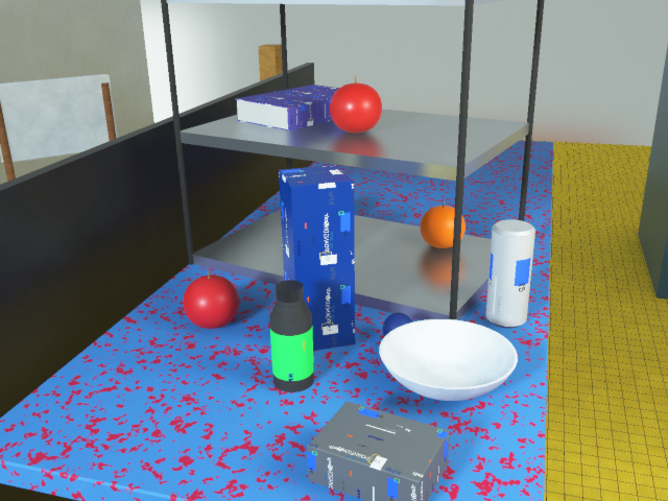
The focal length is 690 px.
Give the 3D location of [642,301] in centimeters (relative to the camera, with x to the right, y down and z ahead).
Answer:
(118.1, 19.4, 265.5)

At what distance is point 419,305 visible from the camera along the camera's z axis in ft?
3.060

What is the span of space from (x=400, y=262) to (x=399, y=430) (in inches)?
17.79

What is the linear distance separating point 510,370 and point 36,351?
63.2 centimetres

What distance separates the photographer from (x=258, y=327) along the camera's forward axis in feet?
3.015

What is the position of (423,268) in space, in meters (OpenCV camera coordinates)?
(0.135, 0.028, 1.045)

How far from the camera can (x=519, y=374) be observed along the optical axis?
0.802 metres

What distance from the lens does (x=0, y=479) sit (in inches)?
27.00

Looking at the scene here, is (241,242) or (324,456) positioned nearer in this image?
(324,456)

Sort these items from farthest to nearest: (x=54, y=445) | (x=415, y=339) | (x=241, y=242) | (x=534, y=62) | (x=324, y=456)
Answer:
(x=241, y=242) > (x=534, y=62) > (x=415, y=339) > (x=54, y=445) > (x=324, y=456)

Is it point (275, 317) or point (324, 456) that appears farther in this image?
point (275, 317)

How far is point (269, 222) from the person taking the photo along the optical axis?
1.246m

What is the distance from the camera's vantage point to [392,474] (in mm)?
590

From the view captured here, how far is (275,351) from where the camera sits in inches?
30.16

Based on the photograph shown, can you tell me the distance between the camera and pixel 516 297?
2.898 ft

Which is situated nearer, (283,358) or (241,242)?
(283,358)

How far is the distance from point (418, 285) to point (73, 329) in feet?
1.673

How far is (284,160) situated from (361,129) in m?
0.836

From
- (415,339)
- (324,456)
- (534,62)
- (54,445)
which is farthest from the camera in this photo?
(534,62)

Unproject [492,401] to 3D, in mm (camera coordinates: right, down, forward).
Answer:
(172, 164, 754)

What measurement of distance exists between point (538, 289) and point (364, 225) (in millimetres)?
338

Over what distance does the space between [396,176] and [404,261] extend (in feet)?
1.721

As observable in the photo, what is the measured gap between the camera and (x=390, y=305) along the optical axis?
94.6 cm
